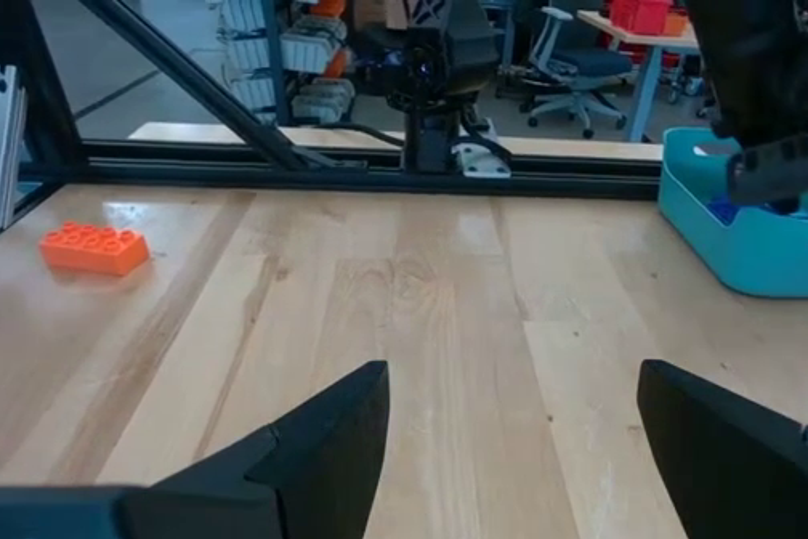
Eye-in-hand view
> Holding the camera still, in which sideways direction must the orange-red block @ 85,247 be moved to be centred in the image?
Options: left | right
right
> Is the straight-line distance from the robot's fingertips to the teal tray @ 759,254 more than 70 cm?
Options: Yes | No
No
